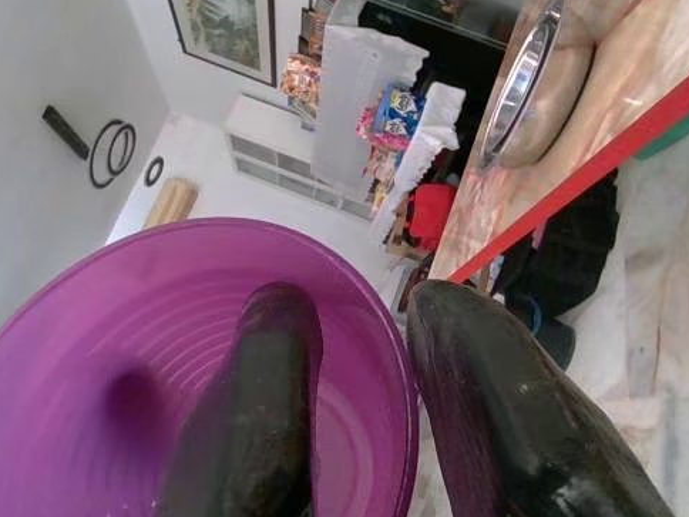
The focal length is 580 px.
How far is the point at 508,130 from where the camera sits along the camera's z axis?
1.666 ft

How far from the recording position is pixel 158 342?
0.413 ft

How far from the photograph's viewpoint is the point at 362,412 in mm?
119

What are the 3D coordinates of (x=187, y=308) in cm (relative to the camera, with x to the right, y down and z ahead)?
(-3.5, 1.1, 12.4)

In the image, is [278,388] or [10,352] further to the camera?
[10,352]

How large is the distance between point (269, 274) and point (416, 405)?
1.53 inches

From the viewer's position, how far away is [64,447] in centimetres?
11.4

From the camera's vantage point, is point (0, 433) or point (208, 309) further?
point (208, 309)

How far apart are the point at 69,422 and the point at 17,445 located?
0.01 meters

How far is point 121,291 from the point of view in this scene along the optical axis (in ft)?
0.39

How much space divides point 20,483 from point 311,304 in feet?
0.23

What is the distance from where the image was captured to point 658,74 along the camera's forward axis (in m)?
0.36

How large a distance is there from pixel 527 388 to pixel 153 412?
93mm

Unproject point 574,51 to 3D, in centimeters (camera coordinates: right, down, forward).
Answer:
(18.4, -16.6, 47.1)

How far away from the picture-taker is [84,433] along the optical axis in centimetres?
11.8

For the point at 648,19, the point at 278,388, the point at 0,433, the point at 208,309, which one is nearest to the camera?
the point at 278,388

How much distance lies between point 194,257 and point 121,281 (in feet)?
0.05

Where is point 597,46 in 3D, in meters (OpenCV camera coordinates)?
(0.212, -0.179, 0.495)

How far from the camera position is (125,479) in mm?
123

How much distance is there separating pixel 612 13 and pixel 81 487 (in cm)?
52.7

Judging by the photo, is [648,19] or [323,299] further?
[648,19]

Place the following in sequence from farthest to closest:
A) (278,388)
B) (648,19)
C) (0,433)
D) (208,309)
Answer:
(648,19), (208,309), (0,433), (278,388)

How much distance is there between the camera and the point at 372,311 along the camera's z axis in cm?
9.8
